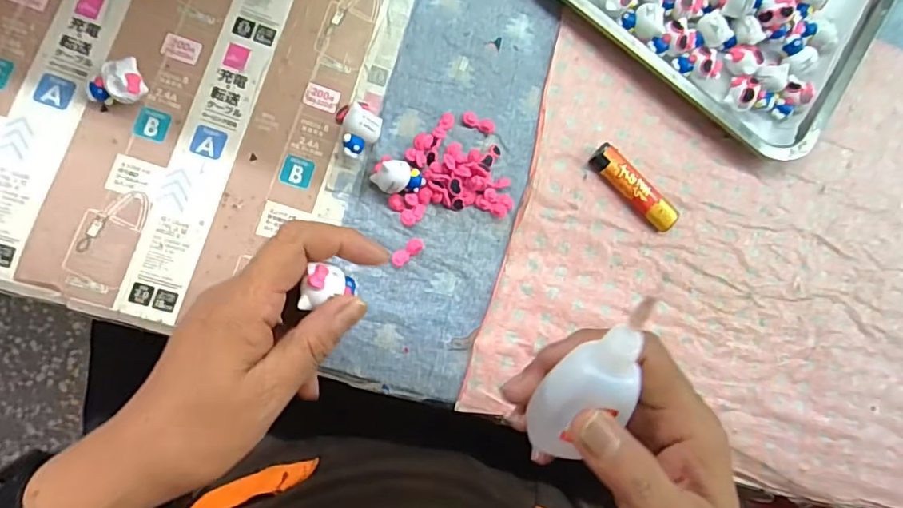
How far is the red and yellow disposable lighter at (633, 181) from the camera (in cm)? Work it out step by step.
Edge pixels: (595, 150), (673, 226)
True size: about 8.3 cm
Apparent size = sqrt((673 - 595)^2 + (226 - 150)^2) = 109 px
Focal length: about 520 px
Distance = focal length * true size / apparent size = 520 * 8.3 / 109 = 39.6 cm
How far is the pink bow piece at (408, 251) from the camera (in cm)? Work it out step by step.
Edge pixels: (391, 264), (422, 240)
True size: about 2.7 cm
Apparent size = sqrt((422 - 391)^2 + (264 - 240)^2) = 39 px
Distance = focal length * true size / apparent size = 520 * 2.7 / 39 = 36.0 cm
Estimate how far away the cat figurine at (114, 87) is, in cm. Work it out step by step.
Edge pixels: (86, 92), (143, 77)
True size: about 3.7 cm
Apparent size = sqrt((143 - 86)^2 + (92 - 77)^2) = 59 px
Distance = focal length * true size / apparent size = 520 * 3.7 / 59 = 32.6 cm
